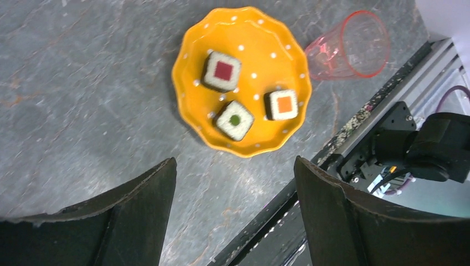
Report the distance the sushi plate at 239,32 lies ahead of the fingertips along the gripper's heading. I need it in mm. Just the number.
229
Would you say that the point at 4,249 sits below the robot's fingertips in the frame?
Yes
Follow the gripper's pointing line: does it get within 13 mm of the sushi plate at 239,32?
No
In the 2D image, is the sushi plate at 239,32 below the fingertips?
No
